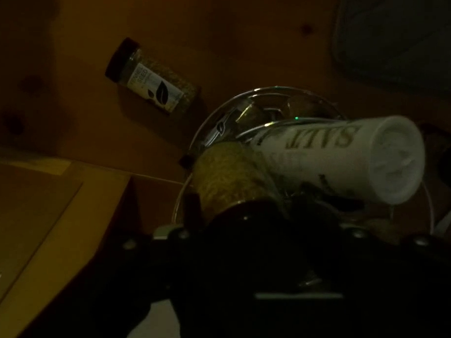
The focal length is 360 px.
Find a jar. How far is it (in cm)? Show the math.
Location: (154, 82)
Edges: (113, 55), (192, 102)
Span in pixels = sqrt((192 - 113)^2 + (102 - 55)^2) = 92 px
True span ≈ 8.9 cm
Distance = focal length * true span / span in pixels = 360 * 8.9 / 92 = 34.8 cm
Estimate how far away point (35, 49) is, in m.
0.39
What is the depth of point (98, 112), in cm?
41.1
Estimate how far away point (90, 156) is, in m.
0.43
